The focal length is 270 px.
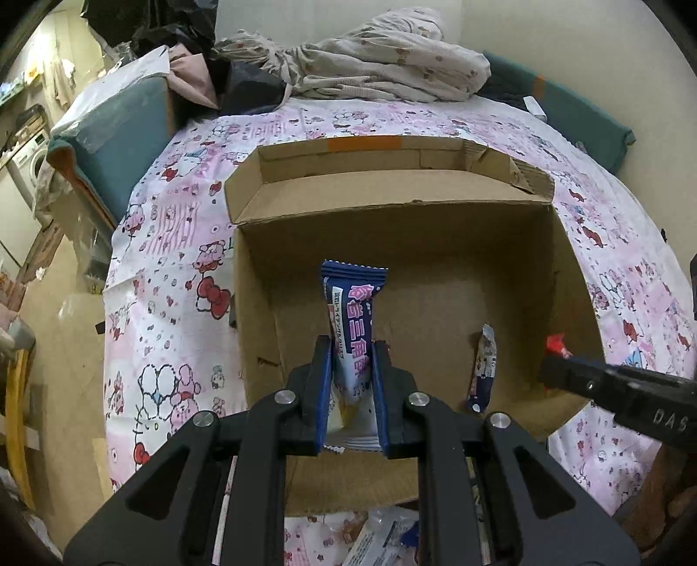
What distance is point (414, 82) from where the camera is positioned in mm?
700

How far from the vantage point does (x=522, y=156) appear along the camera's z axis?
1.683 ft

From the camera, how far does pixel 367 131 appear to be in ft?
1.73

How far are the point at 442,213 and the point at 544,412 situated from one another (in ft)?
0.62

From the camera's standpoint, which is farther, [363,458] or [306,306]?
[306,306]

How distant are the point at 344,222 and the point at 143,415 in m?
0.28

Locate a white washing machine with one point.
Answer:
(32,163)

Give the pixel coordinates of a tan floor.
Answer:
(57,340)

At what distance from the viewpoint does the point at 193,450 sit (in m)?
0.05

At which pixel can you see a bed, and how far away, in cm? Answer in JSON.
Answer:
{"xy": [183, 243], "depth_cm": 32.6}

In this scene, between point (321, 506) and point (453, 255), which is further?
point (453, 255)

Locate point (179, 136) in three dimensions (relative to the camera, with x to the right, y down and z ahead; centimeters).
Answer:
(-48.6, -40.8, 57.1)

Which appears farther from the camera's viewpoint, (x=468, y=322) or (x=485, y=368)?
(x=468, y=322)

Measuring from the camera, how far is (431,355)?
236 millimetres

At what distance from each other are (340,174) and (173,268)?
24.5cm

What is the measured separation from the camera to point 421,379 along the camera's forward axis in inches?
8.90

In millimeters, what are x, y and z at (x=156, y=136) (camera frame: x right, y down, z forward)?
(-474, -350, 459)

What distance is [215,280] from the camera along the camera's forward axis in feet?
0.96

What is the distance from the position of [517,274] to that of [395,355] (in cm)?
17.0

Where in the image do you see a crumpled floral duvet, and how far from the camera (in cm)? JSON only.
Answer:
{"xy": [384, 65], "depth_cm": 66.4}

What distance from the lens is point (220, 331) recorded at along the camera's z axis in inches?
10.11

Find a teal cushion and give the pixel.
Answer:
(117, 144)
